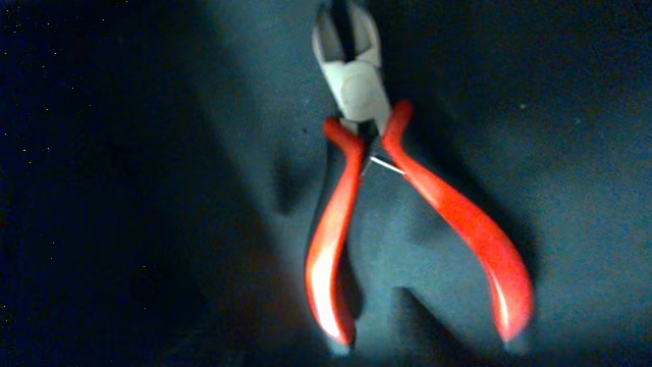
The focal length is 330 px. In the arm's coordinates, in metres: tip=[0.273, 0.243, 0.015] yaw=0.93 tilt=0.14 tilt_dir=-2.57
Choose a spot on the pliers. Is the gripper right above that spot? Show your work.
Pliers: at (354, 77)
Going straight down, the gripper lands at: (328, 276)
Error right in the picture ≈ 0.006 m
Error up in the picture ≈ 0.061 m
Picture right, in the arm's axes = (cos(yaw), sin(yaw)) = (cos(0.93), sin(0.93)) = (0.598, 0.802)
Picture up, in the arm's axes = (-sin(yaw), cos(yaw)) = (-0.802, 0.598)
Move = error right × picture right + error up × picture up = 0.006 × (0.598, 0.802) + 0.061 × (-0.802, 0.598) = (-0.045, 0.041) m
Goal = tip + move = (0.273, 0.243) + (-0.045, 0.041) = (0.228, 0.284) m
Distance to move = √((-0.045)² + 0.041²) = 0.061 m
Lined up (within 0.02 m)? 0.061 ≥ 0.02, so no
